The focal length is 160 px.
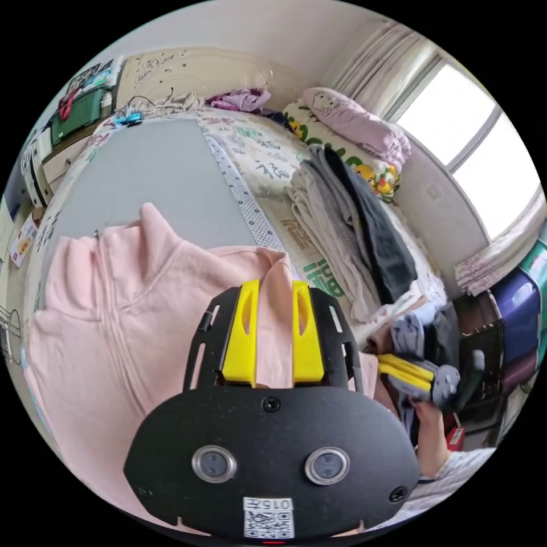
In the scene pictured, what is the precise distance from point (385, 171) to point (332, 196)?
0.803 meters

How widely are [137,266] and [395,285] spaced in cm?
51.7

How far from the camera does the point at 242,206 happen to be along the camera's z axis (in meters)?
0.352

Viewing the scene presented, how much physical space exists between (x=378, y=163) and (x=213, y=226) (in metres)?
1.001

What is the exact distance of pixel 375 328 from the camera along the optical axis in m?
0.324

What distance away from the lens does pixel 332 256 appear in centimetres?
37.3

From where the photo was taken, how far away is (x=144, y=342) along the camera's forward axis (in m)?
0.158

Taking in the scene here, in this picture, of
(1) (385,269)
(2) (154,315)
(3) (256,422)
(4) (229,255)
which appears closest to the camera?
(3) (256,422)

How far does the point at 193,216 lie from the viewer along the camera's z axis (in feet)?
0.946

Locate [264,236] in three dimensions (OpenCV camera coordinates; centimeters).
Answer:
(-2.2, -8.9, 33.4)

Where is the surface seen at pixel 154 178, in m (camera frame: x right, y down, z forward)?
(-0.318, -0.263, 0.299)

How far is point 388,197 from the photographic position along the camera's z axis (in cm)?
95.4

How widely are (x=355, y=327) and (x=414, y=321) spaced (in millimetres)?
135

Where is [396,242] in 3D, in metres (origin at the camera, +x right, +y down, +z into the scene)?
(0.336, -0.099, 0.361)

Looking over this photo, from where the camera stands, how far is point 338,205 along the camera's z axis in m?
0.358

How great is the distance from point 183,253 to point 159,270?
4.6 cm

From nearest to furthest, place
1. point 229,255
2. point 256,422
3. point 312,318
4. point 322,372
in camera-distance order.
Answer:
1. point 256,422
2. point 322,372
3. point 312,318
4. point 229,255

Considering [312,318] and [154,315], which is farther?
[154,315]

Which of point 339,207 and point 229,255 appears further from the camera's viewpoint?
point 339,207

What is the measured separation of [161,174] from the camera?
1.024 ft

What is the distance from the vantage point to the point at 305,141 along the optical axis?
2.883 ft

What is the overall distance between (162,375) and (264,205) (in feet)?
1.318

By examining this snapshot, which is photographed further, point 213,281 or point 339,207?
point 339,207
